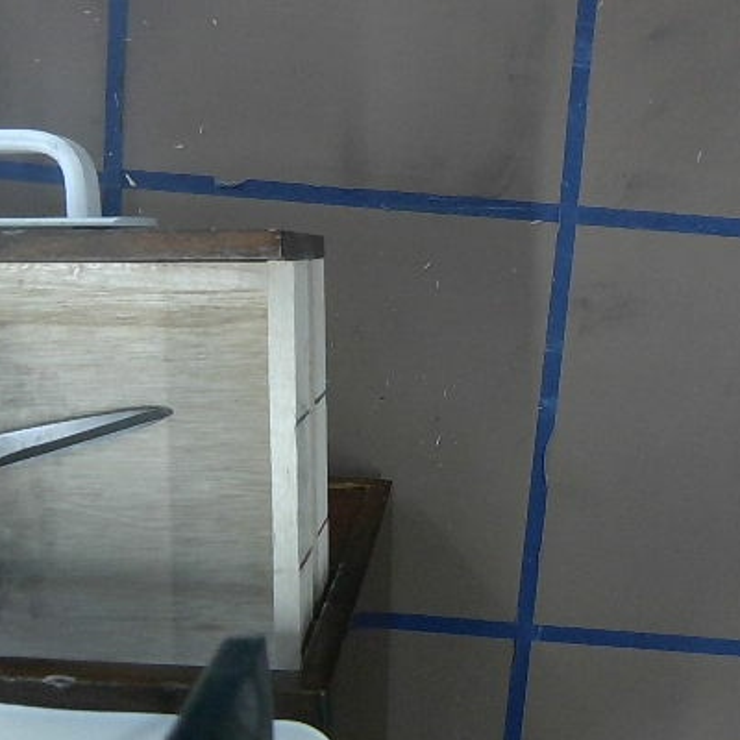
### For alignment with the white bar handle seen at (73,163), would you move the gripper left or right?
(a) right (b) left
b

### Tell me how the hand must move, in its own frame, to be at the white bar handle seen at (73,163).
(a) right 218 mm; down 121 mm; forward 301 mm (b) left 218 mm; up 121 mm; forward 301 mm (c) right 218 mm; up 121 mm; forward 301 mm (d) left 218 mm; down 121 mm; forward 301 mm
b

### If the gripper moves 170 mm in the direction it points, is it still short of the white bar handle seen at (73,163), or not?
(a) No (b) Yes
b

